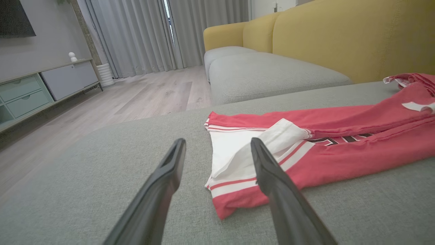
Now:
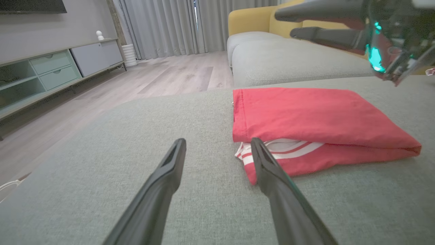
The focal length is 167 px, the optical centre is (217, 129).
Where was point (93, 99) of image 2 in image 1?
[66, 123]
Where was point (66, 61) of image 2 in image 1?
[36, 85]
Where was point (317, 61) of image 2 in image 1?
[287, 74]
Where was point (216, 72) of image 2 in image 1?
[195, 87]
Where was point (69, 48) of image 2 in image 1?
[39, 72]
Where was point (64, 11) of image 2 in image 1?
[33, 35]
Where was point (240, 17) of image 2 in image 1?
[214, 34]
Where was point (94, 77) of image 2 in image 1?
[68, 100]
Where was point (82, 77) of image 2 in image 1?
[54, 101]
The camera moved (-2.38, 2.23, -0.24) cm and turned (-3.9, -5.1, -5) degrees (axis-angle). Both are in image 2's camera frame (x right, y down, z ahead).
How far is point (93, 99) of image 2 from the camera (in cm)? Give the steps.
Same point in image 1: (66, 123)
Lens distortion: too large to triangulate
Estimated depth ≈ 163.8 cm
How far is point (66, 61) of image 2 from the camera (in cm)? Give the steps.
Same point in image 1: (36, 85)
Lens distortion: too large to triangulate
Estimated depth ≈ 164.3 cm
